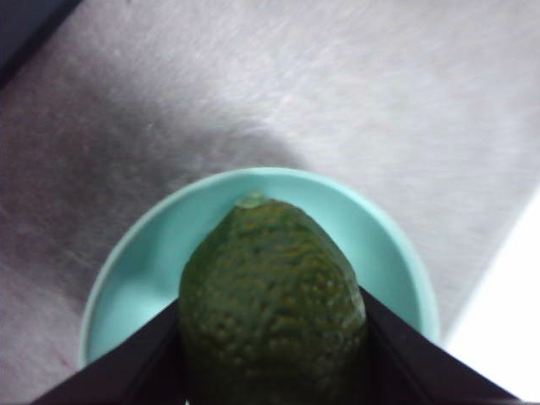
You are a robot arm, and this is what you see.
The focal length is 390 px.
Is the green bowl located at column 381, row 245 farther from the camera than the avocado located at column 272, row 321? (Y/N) Y.
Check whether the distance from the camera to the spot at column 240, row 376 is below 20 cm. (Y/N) Y.
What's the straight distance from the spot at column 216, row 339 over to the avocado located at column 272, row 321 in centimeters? Approx. 1.3 cm.
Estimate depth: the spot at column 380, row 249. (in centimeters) Approx. 16.1 cm.
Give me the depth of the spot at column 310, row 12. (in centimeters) Approx. 20.2 cm.
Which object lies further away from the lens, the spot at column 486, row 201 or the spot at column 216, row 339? The spot at column 486, row 201.
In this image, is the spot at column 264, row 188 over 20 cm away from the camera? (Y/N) N.
